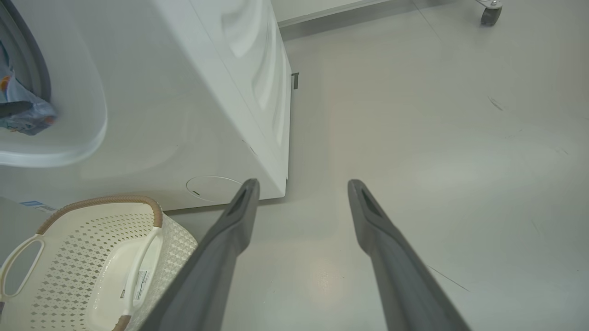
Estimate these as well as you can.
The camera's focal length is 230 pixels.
Of pixel (265, 111) and pixel (157, 214), which one is farther from the camera? Answer in a sentence.
For pixel (157, 214) versus pixel (265, 111), the deeper object is pixel (265, 111).
Of pixel (236, 218) and pixel (77, 190), which one is farther from the camera? Answer in a sentence.
For pixel (77, 190) versus pixel (236, 218), the deeper object is pixel (77, 190).
Of pixel (407, 51) and pixel (162, 73), which one is farther from the camera? Answer in a sentence.
For pixel (162, 73) versus pixel (407, 51), the deeper object is pixel (407, 51).
